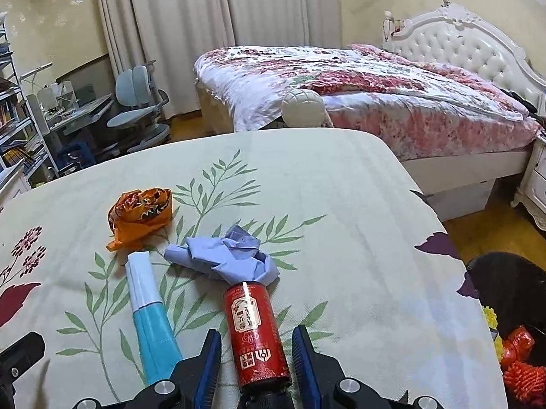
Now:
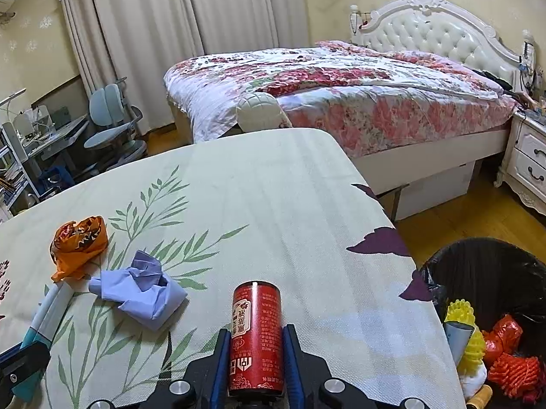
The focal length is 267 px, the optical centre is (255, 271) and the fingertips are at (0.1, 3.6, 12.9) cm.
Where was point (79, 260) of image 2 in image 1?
[139, 232]
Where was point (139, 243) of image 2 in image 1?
[212, 219]
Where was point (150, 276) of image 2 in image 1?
[247, 249]
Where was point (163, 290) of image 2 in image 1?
[260, 264]
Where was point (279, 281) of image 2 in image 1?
[363, 268]
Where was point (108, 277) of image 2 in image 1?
[198, 242]
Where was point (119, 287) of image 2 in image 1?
[213, 252]
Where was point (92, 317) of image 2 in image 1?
[164, 289]
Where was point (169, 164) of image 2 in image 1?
[226, 147]
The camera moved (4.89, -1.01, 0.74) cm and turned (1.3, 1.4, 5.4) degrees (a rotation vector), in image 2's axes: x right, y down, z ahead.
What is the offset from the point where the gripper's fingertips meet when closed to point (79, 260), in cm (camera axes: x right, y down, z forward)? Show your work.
Match in image 1: (139, 232)
Lens distortion: too large to triangulate
Estimated depth ≈ 17.2 cm
Right of the camera ≈ -13.6 cm
Down from the camera ≈ -0.9 cm
Offset = (right, down, depth) − fingertips = (-13.6, -0.9, 17.2) − (0.1, 3.6, 12.9) = (-13.7, -4.5, 4.3) cm
Between the fingers? no
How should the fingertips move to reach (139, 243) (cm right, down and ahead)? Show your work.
Match in image 1: (212, 219)
Lens distortion: too large to triangulate
Estimated depth ≈ 19.2 cm
Right of the camera ≈ -9.1 cm
Down from the camera ≈ -2.2 cm
Offset = (right, down, depth) − fingertips = (-9.1, -2.2, 19.2) − (0.1, 3.6, 12.9) = (-9.2, -5.8, 6.3) cm
Between the fingers? no
